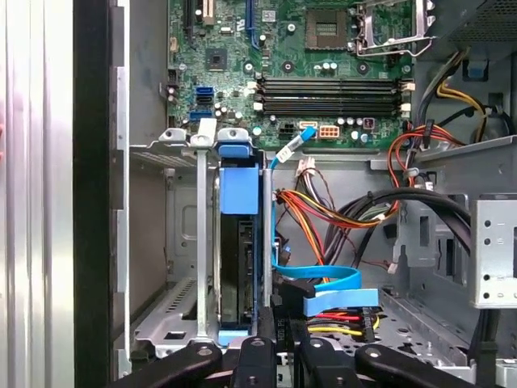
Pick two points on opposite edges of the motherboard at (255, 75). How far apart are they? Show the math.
Actual size ≈ 24.2 cm
Endpoints: (169, 75), (411, 75)
Size in pixels = 411 − 169 = 242 px
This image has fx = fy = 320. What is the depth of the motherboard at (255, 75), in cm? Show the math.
Distance = focal length × actual size / size in pixels = 320 × 24.2 / 242 = 32.0 cm
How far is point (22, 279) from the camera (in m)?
0.341
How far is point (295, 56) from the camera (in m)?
0.320
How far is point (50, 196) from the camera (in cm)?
34.0
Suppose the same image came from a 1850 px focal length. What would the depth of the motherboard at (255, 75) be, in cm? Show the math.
Distance = focal length × actual size / size in pixels = 1850 × 24.2 / 242 = 185.0 cm
